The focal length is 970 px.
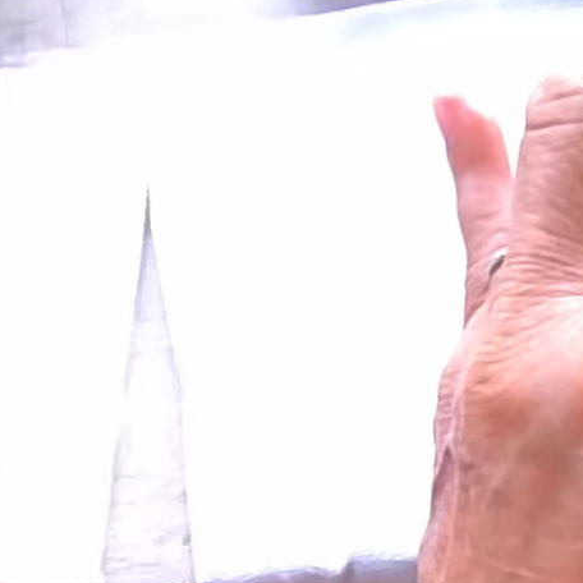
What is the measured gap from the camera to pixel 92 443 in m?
0.303

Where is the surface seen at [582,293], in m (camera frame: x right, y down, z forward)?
(0.046, 0.000, 0.150)

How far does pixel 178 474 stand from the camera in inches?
11.68

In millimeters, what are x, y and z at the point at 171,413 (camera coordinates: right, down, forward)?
(-36, 38, 303)

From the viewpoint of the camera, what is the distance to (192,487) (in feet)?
0.964

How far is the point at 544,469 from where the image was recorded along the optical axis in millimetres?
139

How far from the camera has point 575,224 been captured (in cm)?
15.1

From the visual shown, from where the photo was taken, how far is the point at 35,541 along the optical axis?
288 mm

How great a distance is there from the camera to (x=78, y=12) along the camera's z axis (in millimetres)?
384

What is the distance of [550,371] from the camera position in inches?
5.50

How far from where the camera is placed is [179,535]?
0.291m

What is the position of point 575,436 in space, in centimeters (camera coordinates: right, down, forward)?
(4.2, 2.1, 13.6)
